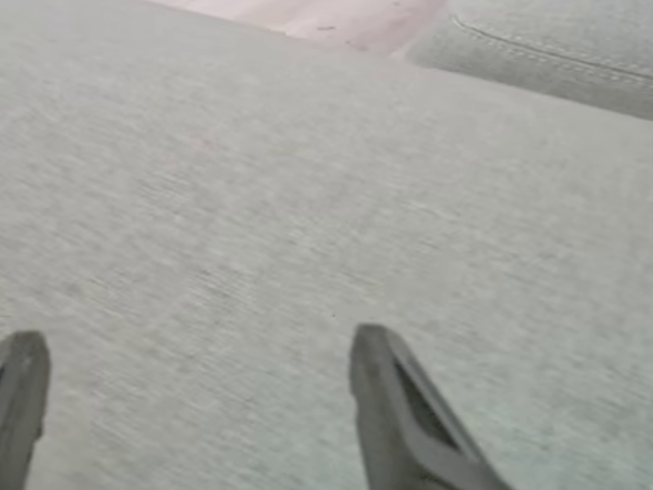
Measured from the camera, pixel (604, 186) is 9.1 in away.
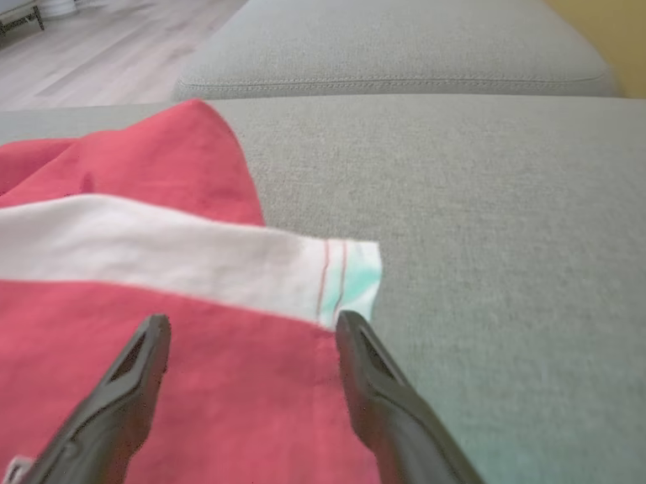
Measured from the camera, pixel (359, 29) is 23.1 in away.
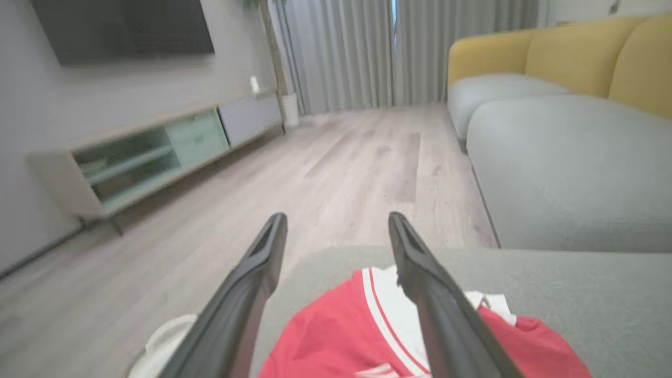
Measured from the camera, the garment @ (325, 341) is 9.8 in away.
